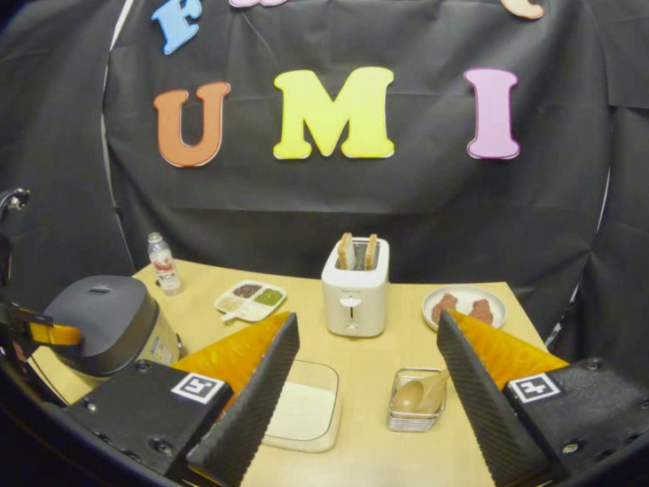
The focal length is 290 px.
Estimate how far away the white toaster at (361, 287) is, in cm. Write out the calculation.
True size: about 12.6 cm
Edges: (323, 287), (387, 287)
Apparent size = 387 - 323 = 64 px
Depth = focal length * true size / apparent size = 290 * 12.6 / 64 = 57.1 cm
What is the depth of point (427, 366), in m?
0.471
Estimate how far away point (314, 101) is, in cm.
84.4
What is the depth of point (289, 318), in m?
0.135
